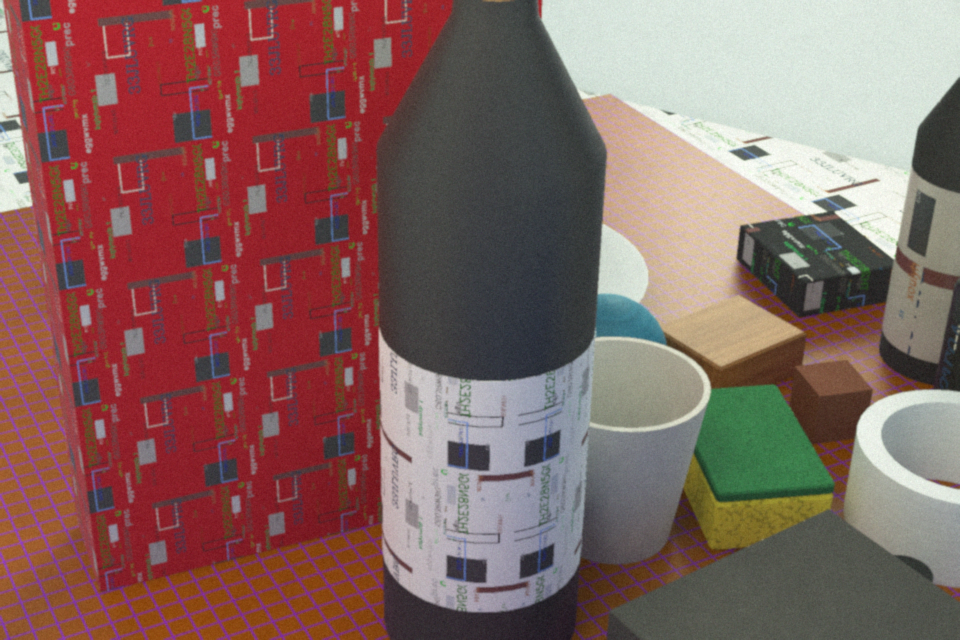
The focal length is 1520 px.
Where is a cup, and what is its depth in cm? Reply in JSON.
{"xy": [638, 458], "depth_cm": 68.6}
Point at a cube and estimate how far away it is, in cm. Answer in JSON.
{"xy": [829, 400], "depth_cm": 80.7}
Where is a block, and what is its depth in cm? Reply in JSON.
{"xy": [738, 343], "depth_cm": 85.4}
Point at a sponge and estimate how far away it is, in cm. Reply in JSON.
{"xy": [753, 469], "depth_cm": 73.8}
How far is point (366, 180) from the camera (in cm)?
65.7
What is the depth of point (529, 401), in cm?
58.8
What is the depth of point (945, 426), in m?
0.777
